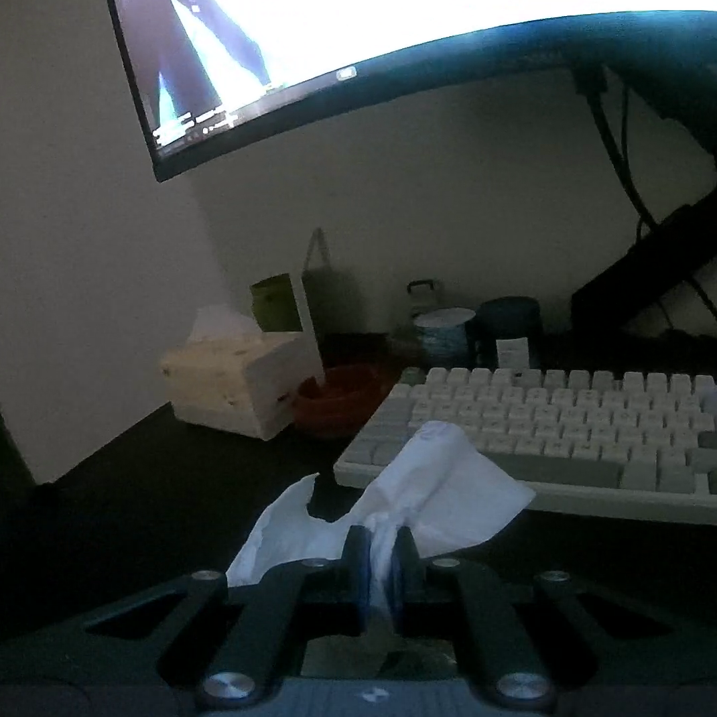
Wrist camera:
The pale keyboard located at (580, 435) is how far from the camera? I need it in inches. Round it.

about 12 in

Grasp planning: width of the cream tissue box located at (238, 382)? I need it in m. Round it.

about 0.09 m

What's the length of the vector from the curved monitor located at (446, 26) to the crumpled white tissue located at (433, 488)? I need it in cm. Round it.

about 24 cm

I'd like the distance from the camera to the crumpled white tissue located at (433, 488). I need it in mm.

about 151 mm

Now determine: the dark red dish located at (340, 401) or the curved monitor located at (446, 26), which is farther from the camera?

the dark red dish

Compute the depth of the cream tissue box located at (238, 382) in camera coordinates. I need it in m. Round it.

about 0.42 m

